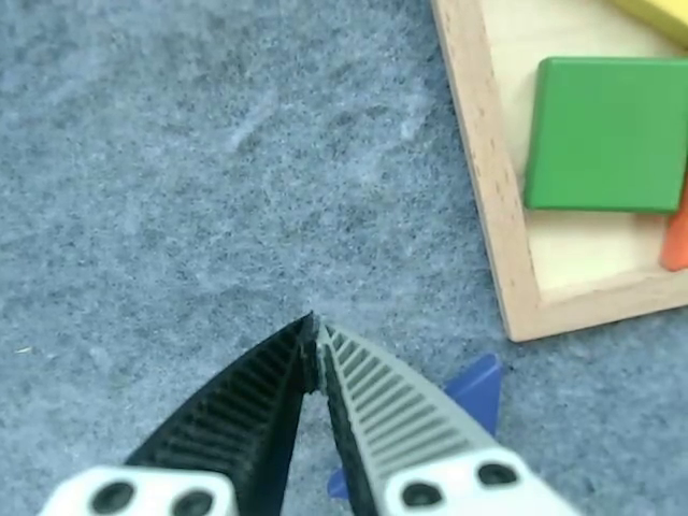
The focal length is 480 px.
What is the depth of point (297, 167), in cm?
13.1
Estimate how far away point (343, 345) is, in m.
0.11
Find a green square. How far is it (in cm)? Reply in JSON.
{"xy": [606, 135], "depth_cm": 11.5}
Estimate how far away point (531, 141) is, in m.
0.12
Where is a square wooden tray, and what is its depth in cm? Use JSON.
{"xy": [479, 183], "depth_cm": 12.1}
